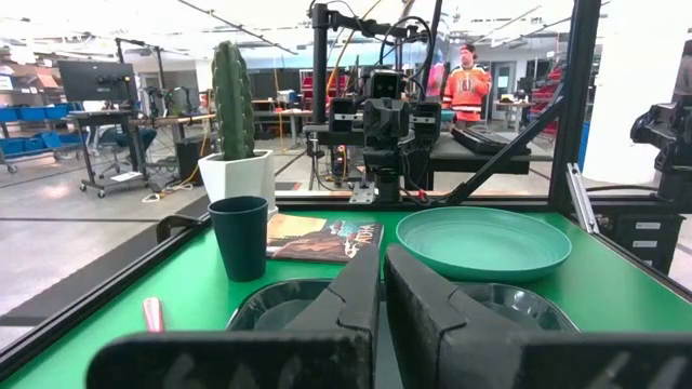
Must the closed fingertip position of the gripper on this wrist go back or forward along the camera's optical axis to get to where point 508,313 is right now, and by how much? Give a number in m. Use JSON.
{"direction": "forward", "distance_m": 0.244}

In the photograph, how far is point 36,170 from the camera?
4310 mm

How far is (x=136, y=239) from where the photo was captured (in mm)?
2443

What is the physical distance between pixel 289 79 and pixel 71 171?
2903 mm

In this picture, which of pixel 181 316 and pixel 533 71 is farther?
pixel 533 71

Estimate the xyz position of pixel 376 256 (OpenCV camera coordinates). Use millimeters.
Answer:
(7, 16, 94)

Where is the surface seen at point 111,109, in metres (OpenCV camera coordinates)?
(-2.608, -0.969, 3.811)

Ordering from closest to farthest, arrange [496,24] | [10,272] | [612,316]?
[612,316], [10,272], [496,24]

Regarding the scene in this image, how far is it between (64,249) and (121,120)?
1958 millimetres

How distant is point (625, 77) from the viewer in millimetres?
3117

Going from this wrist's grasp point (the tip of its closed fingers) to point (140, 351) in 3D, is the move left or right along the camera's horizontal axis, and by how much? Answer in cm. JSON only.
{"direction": "left", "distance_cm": 3.1}

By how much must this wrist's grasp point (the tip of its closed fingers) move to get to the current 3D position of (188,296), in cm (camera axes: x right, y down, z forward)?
(-19.7, 9.6, 29.6)

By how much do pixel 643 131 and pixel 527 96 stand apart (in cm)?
386.1

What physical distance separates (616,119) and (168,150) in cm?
513.1

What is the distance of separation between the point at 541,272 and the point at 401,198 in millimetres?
363

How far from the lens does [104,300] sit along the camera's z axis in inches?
16.06

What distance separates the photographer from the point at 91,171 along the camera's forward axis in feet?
12.225

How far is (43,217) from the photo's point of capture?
2.876 m

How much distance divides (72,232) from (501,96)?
15.149 ft

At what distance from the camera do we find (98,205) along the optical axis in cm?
311.8

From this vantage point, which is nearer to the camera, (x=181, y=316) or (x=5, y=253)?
(x=181, y=316)

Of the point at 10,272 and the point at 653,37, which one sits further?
the point at 653,37

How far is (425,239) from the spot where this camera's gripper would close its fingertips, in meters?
0.439

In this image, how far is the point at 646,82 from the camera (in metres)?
3.017

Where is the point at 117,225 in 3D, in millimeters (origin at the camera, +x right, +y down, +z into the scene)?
(-1802, 214, 2698)

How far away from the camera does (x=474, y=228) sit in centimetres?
56.3

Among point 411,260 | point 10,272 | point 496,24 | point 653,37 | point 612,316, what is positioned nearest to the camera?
point 411,260
